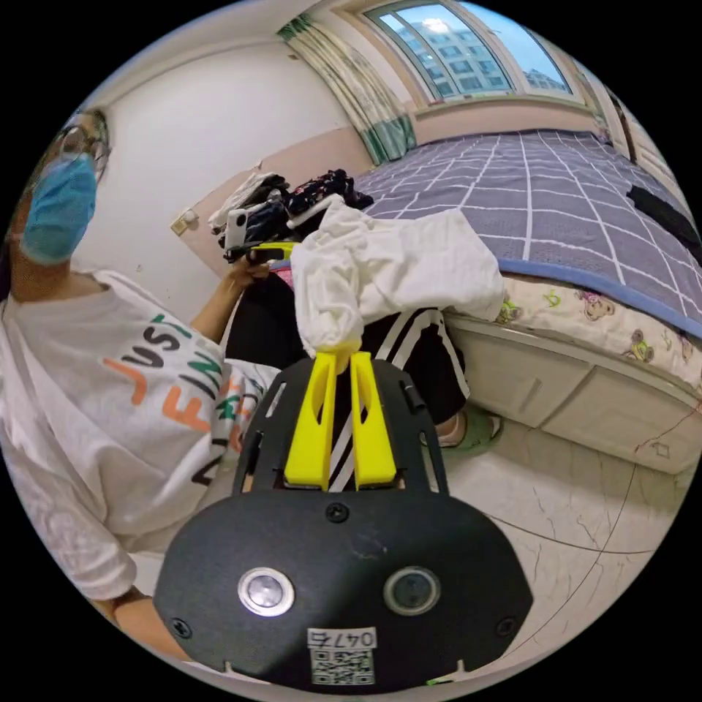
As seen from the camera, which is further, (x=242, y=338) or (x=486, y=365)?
(x=242, y=338)

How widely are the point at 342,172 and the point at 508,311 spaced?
1.35m

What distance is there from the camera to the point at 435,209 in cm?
70.3

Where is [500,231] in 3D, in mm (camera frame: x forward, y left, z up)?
(463, -448, 383)

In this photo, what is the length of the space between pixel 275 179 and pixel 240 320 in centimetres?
118.0

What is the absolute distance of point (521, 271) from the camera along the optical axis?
36.3 cm

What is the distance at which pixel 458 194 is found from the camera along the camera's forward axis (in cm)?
70.0

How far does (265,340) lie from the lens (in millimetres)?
716

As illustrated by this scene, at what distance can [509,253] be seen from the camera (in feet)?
1.34

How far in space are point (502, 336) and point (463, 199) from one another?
2.296 ft

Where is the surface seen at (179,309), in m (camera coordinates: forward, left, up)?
(1.433, 1.580, 0.428)

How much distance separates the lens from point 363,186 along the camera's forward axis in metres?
1.65

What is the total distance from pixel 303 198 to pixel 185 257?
127.6cm

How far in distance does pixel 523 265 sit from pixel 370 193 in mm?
1433

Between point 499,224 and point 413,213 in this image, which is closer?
point 499,224

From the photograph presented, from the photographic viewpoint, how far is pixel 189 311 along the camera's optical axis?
150.7cm

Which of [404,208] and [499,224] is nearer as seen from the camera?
[499,224]

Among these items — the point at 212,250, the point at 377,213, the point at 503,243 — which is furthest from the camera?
the point at 212,250

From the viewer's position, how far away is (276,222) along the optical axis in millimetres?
1150

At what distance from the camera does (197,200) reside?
128.1 centimetres

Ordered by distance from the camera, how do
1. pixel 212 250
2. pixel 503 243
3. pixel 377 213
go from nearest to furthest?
pixel 503 243
pixel 377 213
pixel 212 250

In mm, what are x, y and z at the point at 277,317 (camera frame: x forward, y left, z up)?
(779, 306, 157)

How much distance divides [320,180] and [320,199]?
0.15 meters
